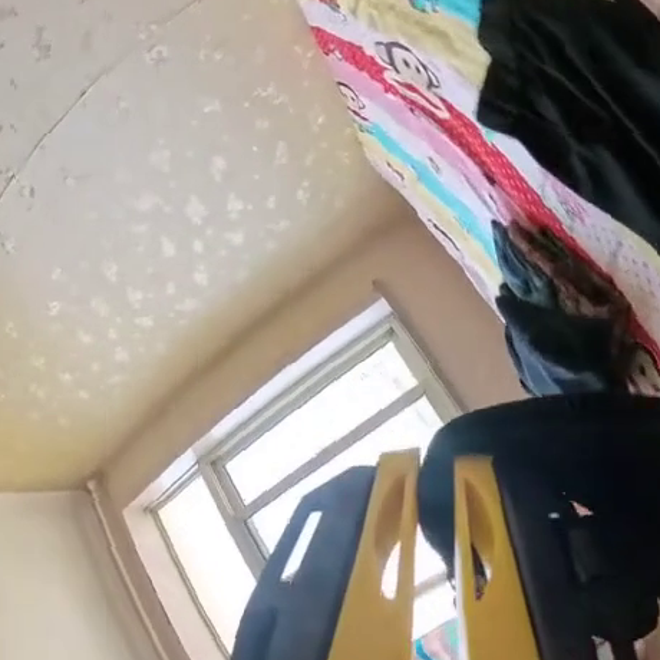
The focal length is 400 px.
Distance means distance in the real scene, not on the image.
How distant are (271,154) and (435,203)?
1.720 feet

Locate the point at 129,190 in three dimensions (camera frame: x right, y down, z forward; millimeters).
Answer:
(-568, -422, 1095)

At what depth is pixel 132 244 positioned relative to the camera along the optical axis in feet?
4.107

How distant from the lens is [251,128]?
1129mm

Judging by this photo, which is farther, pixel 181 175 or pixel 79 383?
pixel 79 383

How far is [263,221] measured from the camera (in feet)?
4.768

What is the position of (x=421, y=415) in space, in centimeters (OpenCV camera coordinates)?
(39.3, 36.2, 168.3)

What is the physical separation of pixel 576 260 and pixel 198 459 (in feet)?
6.432

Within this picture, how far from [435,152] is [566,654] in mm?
910

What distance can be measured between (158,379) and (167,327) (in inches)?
13.33

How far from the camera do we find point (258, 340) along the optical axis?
1862 millimetres

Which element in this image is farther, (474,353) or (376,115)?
(474,353)

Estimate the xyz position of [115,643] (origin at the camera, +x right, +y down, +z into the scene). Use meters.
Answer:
(-1.187, 1.392, 1.468)

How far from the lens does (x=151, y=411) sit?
1.969m

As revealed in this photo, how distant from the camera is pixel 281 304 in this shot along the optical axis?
1.862 meters

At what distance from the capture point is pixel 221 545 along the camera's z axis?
6.084 feet

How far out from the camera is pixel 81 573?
166.0 centimetres

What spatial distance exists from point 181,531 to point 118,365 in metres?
0.999

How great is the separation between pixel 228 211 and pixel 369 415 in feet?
3.369

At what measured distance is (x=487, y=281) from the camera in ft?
3.370
